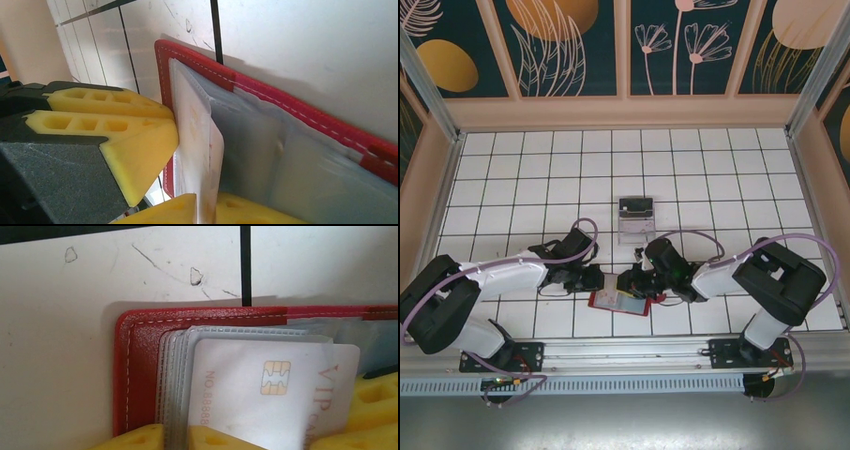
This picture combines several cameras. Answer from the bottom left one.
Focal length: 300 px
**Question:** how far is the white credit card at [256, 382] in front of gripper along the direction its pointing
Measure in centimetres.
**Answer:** 0.8 cm or so.

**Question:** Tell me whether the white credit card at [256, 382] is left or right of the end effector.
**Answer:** For the white credit card at [256, 382], it's right.

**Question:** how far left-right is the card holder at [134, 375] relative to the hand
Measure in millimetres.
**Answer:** It comes to 12 mm left.

